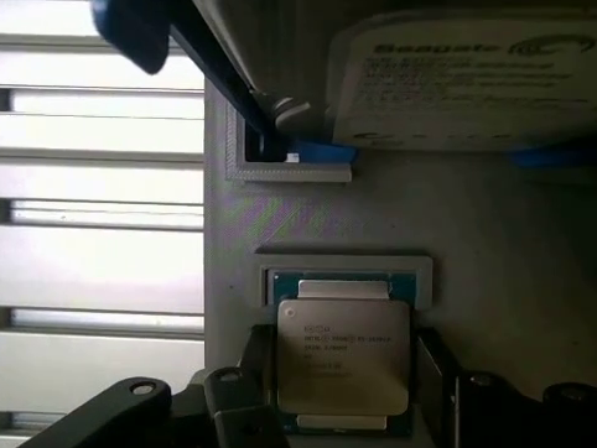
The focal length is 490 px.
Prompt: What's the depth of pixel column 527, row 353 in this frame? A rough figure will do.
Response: 17 cm or so.

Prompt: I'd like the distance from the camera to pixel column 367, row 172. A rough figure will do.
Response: I'd say 16 cm.

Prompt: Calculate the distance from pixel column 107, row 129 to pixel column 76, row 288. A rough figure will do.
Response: Approximately 6 cm.

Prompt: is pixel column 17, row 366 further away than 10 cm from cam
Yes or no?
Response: yes

